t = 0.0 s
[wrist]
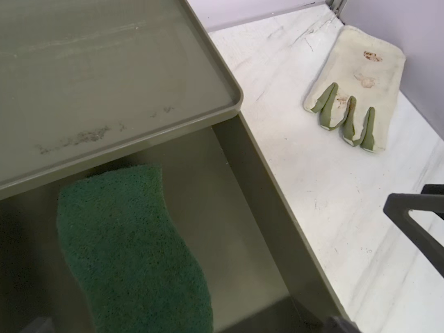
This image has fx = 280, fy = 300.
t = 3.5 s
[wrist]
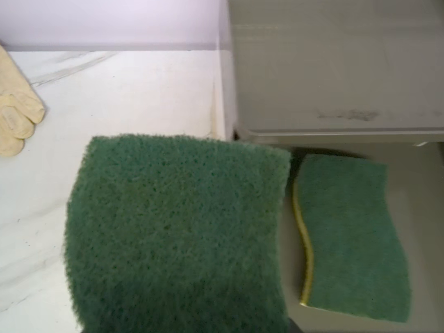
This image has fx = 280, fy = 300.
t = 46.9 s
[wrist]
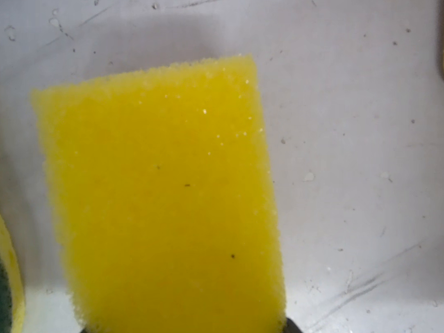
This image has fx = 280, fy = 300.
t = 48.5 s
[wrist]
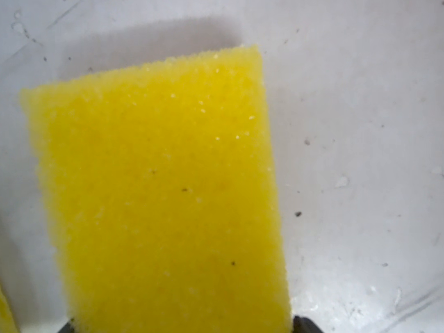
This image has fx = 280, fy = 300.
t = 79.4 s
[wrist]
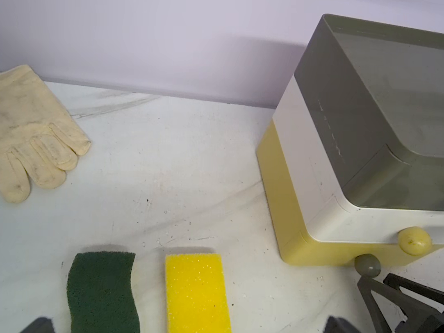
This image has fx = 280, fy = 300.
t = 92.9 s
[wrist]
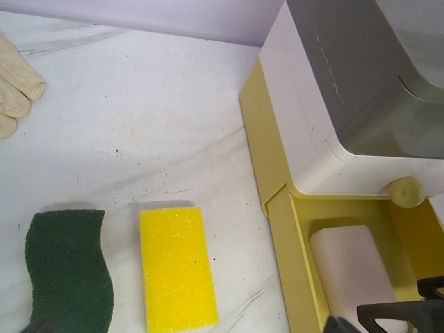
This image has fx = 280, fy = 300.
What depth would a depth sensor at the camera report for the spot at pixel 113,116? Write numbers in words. thirty-six centimetres
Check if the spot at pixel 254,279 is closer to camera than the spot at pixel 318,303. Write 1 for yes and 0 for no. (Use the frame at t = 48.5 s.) 1
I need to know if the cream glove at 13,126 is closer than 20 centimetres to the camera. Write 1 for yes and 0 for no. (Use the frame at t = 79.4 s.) 0
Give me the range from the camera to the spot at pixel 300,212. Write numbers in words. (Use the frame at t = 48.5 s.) eleven centimetres
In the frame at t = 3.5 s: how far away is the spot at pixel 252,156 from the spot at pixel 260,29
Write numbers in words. nineteen centimetres
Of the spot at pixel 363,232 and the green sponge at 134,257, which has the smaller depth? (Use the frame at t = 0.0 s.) the green sponge at 134,257
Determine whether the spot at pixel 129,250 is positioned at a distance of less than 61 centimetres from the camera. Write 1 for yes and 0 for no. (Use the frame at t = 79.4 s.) 1
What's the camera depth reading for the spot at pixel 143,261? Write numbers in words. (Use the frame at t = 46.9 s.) eight centimetres
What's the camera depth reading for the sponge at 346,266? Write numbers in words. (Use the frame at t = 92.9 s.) thirty-two centimetres
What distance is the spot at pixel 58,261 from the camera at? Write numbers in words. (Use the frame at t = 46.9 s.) eleven centimetres
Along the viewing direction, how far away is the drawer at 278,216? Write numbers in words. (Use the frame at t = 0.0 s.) twenty centimetres
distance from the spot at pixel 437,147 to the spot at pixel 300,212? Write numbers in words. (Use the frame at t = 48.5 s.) five centimetres
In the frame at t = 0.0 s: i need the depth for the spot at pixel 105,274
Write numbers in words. fifteen centimetres
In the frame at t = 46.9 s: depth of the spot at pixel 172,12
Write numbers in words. twelve centimetres
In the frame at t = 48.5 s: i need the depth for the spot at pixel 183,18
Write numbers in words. nine centimetres
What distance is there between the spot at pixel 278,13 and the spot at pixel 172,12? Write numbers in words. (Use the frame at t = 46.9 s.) four centimetres
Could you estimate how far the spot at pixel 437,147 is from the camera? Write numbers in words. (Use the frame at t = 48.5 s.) eleven centimetres
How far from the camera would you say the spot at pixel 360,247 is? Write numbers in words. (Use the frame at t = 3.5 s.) twenty-one centimetres
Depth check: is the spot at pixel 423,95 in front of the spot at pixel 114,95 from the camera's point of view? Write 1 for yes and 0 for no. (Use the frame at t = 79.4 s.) 1
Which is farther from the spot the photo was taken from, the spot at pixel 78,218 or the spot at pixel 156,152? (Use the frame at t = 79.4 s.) the spot at pixel 156,152
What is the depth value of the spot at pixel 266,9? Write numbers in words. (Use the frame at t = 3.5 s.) twenty-six centimetres
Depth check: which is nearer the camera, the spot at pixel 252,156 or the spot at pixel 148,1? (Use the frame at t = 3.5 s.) the spot at pixel 252,156
